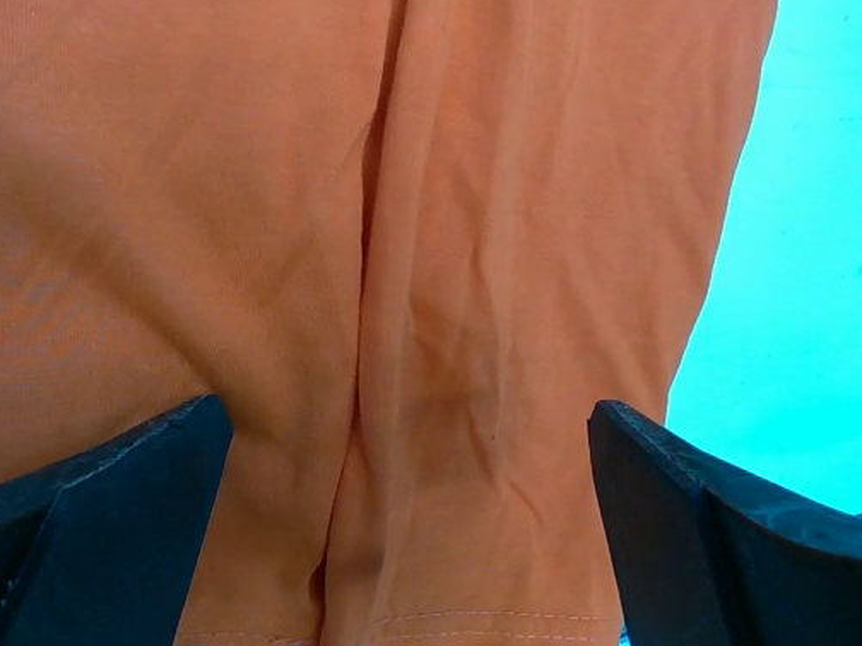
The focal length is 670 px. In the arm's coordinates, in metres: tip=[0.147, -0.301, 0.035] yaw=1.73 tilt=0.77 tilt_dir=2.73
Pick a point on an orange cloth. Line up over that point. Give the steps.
Orange cloth: pixel (377, 183)
Spot straight below the gripper: (387, 400)
Gap right in the image: about 0.001 m
Gap up in the image: about 0.049 m
Image right, in the arm's axes = (cos(yaw), sin(yaw)) = (cos(1.73), sin(1.73)) = (-0.159, 0.987)
Image up, in the arm's axes = (-sin(yaw), cos(yaw)) = (-0.987, -0.159)
Move = gap right * image right + gap up * image up = 0.001 * (-0.159, 0.987) + 0.049 * (-0.987, -0.159) = (-0.049, -0.007) m
New position = tip + move = (0.147, -0.301) + (-0.049, -0.007) = (0.098, -0.308) m
Length of the move = sqrt((-0.049)^2 + (-0.007)^2) = 0.049 m
Already lined up (within 0.02 m)? 0.049 >= 0.02, so no
